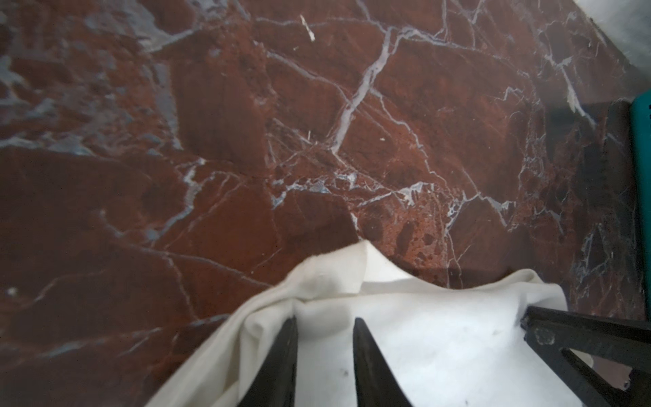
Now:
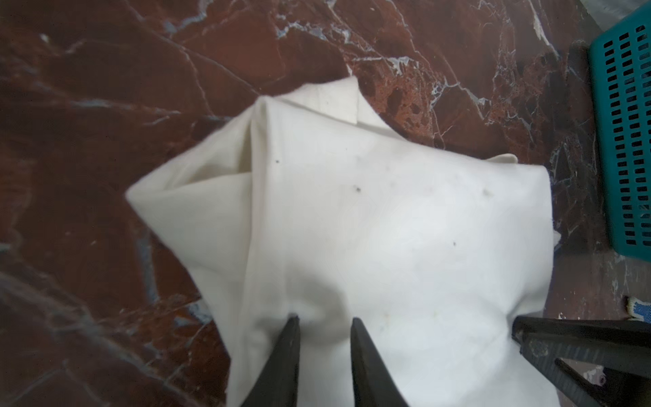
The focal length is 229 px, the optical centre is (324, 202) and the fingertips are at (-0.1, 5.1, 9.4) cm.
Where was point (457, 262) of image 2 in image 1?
out of view
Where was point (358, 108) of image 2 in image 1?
[365, 269]
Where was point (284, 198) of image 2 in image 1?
out of view
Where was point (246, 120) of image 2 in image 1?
[235, 333]
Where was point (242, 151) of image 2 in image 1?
[230, 364]
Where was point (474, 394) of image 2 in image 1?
out of view
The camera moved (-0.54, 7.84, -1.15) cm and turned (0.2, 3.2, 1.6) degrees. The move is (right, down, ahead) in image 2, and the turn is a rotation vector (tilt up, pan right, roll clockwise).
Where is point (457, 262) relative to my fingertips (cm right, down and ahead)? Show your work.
In image 1: out of view, so can't triangulate
Estimated depth ≈ 12.8 cm
Right of the camera ≈ 7.5 cm
Down from the camera ≈ 3.2 cm
Offset = (right, down, depth) - fingertips = (7.5, 3.2, 12.8) - (-0.1, 5.1, 9.4) = (7.6, -1.9, 3.4) cm
Is that point where the fingertips would close? no
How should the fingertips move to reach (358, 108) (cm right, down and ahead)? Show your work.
In image 1: (365, 269)
Lens distortion: small
Without the rotation = (365, 269) rotated by (-0.2, -3.2, -1.6) degrees = (354, 268)
Parallax in y = 268 - 108 = 160 px
Pixels from centre = 268 - 202 = 66 px
Depth = (focal length · move down - pixels from centre · move ahead) / parallax = (229 · 7.84 - 66 · (-1.15)) / 160 = (1795.36 - (-75.9)) / 160 = 1871.26 / 160 = 11.7 cm
Right of the camera ≈ 1.8 cm
Down from the camera ≈ -4.5 cm
Offset = (right, down, depth) - fingertips = (1.8, -4.5, 11.7) - (-0.1, 5.1, 9.4) = (1.9, -9.6, 2.3) cm
Is that point where the fingertips would close? no
